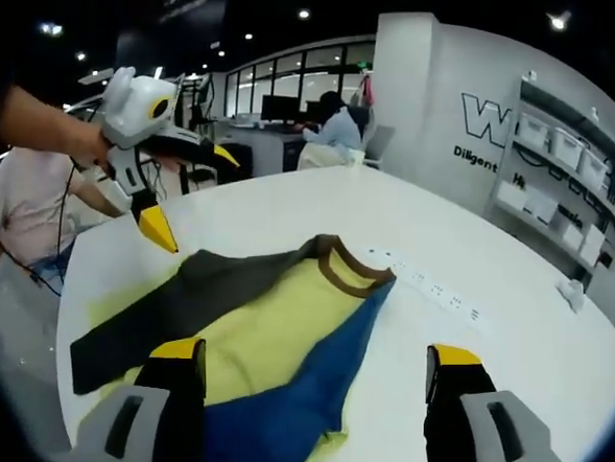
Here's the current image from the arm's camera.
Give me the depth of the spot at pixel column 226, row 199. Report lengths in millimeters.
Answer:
The depth at the spot at pixel column 226, row 199 is 552 mm.
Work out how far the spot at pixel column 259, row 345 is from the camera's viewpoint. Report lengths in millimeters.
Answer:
Measured from the camera, the spot at pixel column 259, row 345 is 219 mm away.
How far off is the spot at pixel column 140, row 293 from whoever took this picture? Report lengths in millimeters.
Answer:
The camera sees the spot at pixel column 140, row 293 at a depth of 253 mm.
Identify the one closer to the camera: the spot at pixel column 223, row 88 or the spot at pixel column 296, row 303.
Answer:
The nearer to the camera, of the spot at pixel column 223, row 88 and the spot at pixel column 296, row 303, is the spot at pixel column 296, row 303.
